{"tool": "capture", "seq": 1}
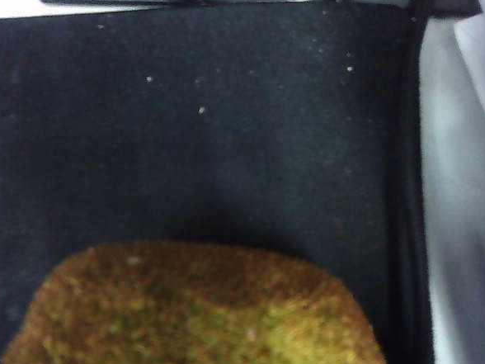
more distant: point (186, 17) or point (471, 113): Point (186, 17)
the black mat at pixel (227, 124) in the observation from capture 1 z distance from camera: 13 centimeters
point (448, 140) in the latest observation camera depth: 11 centimeters
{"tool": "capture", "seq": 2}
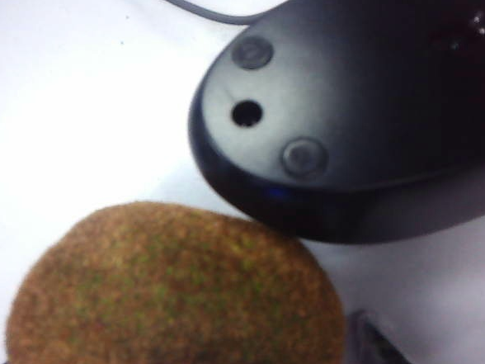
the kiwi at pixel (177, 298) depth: 6 centimeters
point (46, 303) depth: 7 centimeters
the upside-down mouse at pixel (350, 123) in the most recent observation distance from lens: 7 centimeters
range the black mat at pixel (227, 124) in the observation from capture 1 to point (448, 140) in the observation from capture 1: 7 centimeters
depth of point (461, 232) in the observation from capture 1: 11 centimeters
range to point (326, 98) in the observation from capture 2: 7 centimeters
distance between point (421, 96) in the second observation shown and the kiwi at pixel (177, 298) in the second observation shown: 6 centimeters
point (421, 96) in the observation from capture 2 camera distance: 7 centimeters
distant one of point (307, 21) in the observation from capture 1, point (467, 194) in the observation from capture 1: Point (307, 21) in the observation from capture 1
